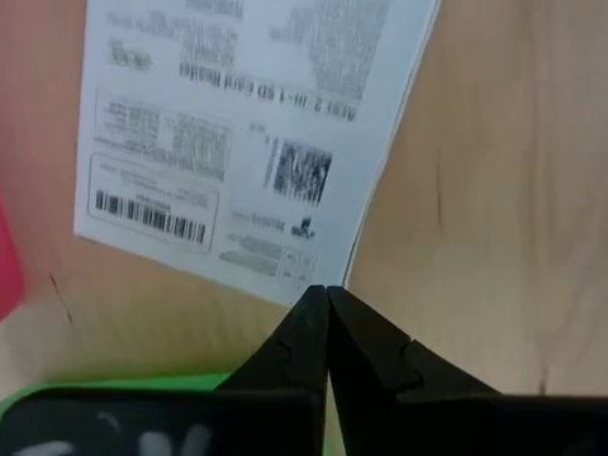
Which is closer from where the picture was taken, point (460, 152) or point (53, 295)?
point (460, 152)

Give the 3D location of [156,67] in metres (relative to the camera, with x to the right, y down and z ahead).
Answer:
(-0.040, -0.043, 0.108)

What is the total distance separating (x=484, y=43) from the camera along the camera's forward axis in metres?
0.106

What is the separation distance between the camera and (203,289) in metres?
0.140

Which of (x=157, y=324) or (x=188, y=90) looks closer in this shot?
(x=188, y=90)

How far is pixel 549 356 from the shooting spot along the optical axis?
0.128m

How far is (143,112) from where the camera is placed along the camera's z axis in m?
0.111

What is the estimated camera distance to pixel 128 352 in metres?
0.153

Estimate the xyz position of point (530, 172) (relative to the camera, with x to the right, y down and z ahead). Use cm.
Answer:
(6.0, -1.5, 11.3)

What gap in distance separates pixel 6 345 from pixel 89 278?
0.194 ft

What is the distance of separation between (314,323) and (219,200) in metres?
0.052

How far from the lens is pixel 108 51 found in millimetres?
110

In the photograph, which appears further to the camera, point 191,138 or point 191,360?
point 191,360

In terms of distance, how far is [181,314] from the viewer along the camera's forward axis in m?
0.145

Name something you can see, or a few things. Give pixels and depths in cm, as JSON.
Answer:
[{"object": "flat white printed packet", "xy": [245, 127], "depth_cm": 11.0}]

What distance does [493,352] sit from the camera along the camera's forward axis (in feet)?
0.428

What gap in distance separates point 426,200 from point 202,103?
0.224ft

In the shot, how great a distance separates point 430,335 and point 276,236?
0.059m
